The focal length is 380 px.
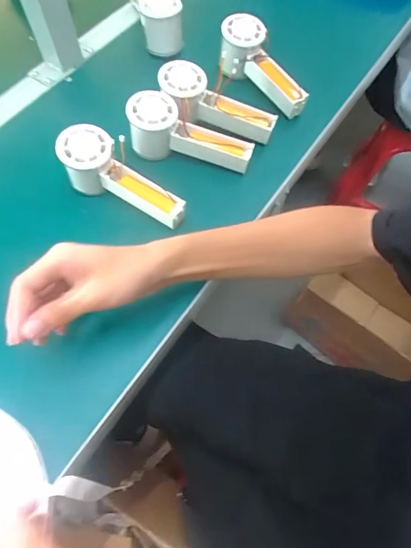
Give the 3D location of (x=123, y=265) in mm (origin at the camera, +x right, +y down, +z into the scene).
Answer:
(-69, -7, 318)

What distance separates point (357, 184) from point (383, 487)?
883 millimetres

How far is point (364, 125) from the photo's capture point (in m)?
1.150

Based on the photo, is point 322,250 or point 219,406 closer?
point 322,250

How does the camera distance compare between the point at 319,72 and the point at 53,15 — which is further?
the point at 319,72

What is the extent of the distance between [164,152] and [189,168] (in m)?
0.037

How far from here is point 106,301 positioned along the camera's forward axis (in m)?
0.315

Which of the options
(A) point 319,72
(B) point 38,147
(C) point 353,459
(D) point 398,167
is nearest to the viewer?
(C) point 353,459

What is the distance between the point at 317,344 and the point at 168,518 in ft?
2.142

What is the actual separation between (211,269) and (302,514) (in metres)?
0.297

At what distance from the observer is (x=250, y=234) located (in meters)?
0.361

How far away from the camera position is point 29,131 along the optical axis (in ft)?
1.602

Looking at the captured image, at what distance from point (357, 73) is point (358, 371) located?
1.665ft

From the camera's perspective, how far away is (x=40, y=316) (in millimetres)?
296

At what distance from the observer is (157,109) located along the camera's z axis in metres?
0.433

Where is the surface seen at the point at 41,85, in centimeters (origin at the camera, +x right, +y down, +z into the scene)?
(-23.1, -26.7, 53.3)

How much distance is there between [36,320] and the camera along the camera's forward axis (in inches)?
11.63

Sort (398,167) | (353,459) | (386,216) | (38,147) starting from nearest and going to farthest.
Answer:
(386,216) → (353,459) → (38,147) → (398,167)

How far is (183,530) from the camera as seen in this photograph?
22.66 inches

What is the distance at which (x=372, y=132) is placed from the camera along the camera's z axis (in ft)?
3.904

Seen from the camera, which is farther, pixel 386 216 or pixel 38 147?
pixel 38 147

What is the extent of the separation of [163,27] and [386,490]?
62.3 centimetres

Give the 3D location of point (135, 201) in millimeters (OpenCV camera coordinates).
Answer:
(-80, -83, 428)
